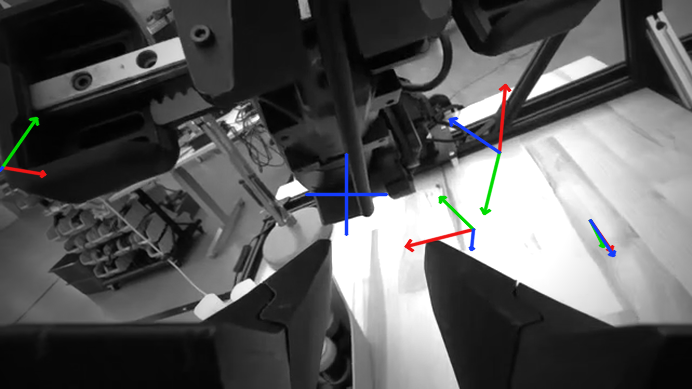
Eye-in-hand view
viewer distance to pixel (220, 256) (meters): 2.80
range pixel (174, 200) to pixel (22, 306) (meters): 2.13
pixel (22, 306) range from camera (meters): 3.65
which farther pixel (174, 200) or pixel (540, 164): pixel (174, 200)
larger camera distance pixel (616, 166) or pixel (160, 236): pixel (160, 236)
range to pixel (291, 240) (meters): 0.67
